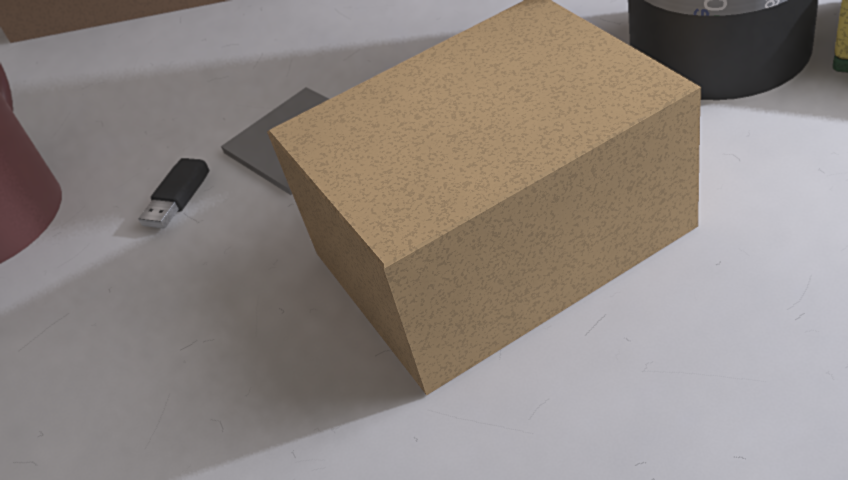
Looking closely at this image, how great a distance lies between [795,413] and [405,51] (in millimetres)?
258

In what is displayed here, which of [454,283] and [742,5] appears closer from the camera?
[454,283]

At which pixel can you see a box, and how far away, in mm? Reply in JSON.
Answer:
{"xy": [494, 181], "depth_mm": 265}

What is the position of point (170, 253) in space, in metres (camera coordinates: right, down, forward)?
(-0.104, 0.006, 0.369)

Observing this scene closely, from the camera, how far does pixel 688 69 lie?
36.3cm

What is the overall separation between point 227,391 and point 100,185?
0.151 meters

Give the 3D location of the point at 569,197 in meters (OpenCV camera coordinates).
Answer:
(0.045, -0.013, 0.275)

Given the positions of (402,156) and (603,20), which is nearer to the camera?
(402,156)

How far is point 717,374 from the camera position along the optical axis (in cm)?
27.7

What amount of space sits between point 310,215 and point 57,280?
12.7 centimetres

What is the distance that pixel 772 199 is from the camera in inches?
12.74

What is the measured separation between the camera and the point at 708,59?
0.356 metres

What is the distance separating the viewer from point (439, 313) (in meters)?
0.273

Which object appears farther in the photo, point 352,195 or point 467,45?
point 467,45

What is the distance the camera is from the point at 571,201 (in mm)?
276

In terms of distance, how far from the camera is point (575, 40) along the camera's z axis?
308 mm

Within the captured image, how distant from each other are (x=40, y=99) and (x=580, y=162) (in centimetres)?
33.3

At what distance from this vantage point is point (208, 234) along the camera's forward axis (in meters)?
0.373
